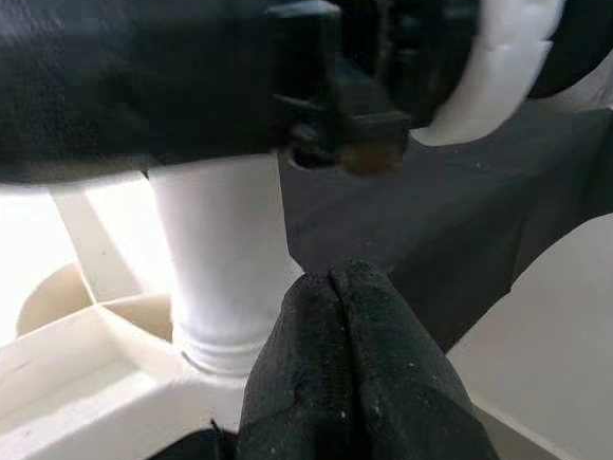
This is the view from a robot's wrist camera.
the spot at pixel (323, 350) distance to camera - 6 cm
the spot at pixel (470, 90) distance to camera - 8 cm
the spot at pixel (333, 417) distance to camera - 6 cm
the spot at pixel (422, 112) distance to camera - 9 cm
